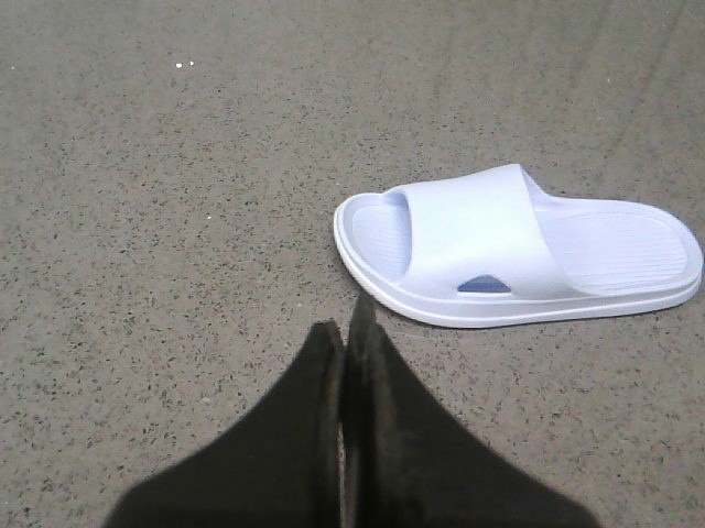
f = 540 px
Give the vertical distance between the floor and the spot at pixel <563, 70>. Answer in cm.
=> 0.0 cm.
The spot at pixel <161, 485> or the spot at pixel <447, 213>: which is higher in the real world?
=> The spot at pixel <161, 485>.
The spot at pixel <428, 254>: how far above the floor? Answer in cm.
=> 3.6 cm.
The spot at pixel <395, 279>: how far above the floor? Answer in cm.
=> 2.2 cm.
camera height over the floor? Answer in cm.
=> 27.7 cm.
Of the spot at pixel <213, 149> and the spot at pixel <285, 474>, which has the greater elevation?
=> The spot at pixel <285, 474>.
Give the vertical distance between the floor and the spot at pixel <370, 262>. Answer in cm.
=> 2.0 cm.
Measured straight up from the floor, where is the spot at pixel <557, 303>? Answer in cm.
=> 2.0 cm.
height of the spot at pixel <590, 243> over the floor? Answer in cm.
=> 2.6 cm.
